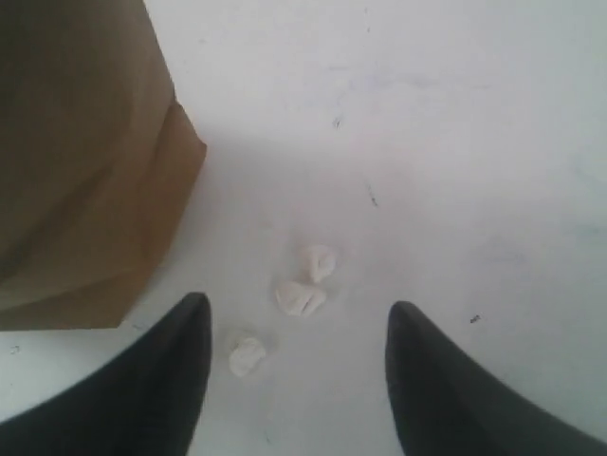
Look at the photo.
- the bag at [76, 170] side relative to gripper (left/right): left
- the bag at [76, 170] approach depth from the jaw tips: 3.4 inches
